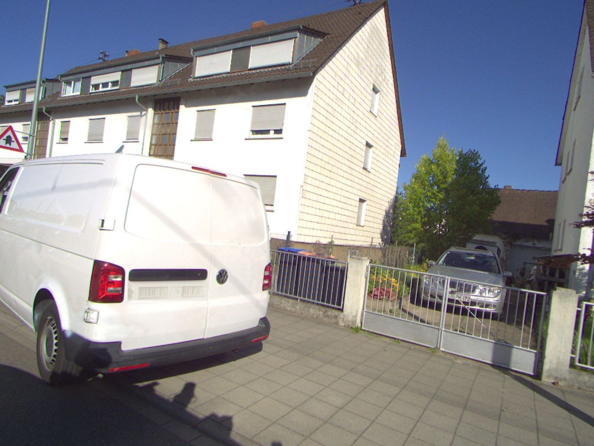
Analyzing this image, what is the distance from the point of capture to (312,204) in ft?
46.8

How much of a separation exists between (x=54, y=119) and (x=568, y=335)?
27939 millimetres

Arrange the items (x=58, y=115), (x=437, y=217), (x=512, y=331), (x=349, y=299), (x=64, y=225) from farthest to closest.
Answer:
(x=58, y=115) > (x=437, y=217) > (x=512, y=331) > (x=349, y=299) > (x=64, y=225)

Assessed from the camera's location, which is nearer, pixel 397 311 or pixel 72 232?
pixel 72 232

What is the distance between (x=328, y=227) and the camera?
15564 mm

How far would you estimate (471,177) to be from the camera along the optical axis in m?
17.4

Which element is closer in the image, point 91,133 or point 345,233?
point 345,233

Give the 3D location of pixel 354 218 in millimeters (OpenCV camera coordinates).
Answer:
(2835, -198, 17881)

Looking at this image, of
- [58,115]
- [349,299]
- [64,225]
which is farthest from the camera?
[58,115]

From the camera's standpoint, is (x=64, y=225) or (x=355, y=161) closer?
(x=64, y=225)

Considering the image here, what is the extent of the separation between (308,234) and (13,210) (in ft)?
35.1

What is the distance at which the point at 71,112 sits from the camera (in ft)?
74.5

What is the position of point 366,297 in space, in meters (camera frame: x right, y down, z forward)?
(1.14, 1.18, 5.96)

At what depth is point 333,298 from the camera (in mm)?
6237

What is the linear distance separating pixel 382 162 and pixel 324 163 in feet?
22.5

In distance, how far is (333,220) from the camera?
1594 centimetres

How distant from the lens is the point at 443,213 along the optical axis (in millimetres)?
17242

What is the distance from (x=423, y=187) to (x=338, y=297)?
45.5ft

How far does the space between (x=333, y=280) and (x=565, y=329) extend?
3.29m

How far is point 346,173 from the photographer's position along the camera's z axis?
1662cm

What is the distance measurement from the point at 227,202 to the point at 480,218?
1701 cm

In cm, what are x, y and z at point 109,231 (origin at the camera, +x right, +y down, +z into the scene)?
(-134, 6, 264)

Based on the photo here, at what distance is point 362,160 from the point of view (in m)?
17.9
